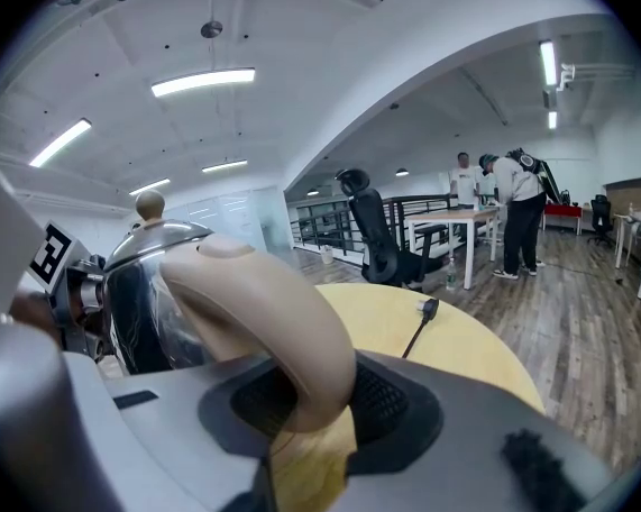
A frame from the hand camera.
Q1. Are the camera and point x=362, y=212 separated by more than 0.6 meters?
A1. Yes

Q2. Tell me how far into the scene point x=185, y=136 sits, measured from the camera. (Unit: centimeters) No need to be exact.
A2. Around 300 centimeters

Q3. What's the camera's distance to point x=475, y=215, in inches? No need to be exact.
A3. Around 47 inches

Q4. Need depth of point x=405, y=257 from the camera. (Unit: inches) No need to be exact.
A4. Around 43 inches

